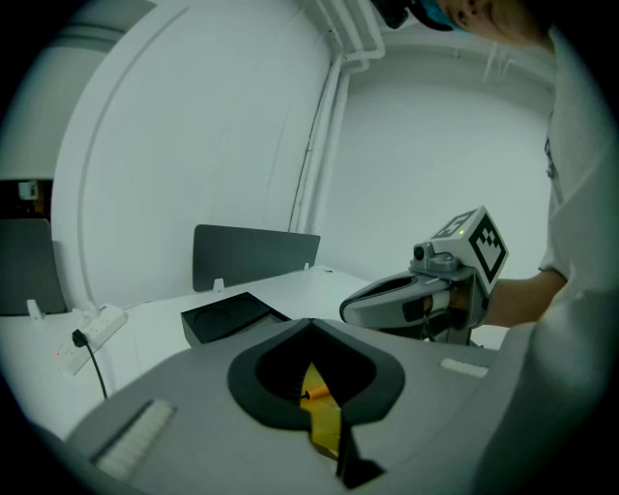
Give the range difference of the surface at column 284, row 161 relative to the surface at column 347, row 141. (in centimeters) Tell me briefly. Depth difference is -30.5 centimeters.
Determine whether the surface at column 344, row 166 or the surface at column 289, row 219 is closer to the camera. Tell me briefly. I'd say the surface at column 289, row 219.
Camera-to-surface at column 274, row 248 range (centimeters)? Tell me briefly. Maybe 68.7 centimeters.
